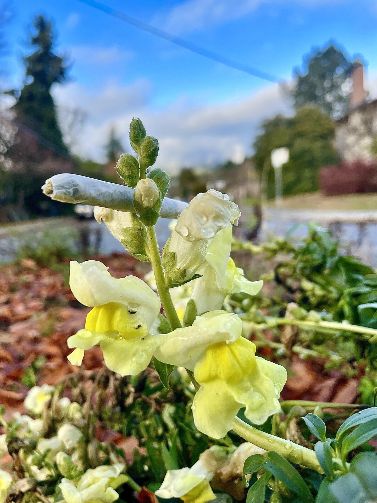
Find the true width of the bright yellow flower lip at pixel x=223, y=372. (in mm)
31

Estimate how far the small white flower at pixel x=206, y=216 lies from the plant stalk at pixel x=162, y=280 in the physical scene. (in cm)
3

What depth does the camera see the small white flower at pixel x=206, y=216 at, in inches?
7

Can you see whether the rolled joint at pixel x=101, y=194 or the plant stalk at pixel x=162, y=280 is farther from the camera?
plant stalk

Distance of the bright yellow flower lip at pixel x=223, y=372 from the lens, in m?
0.17

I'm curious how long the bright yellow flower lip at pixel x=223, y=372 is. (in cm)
4

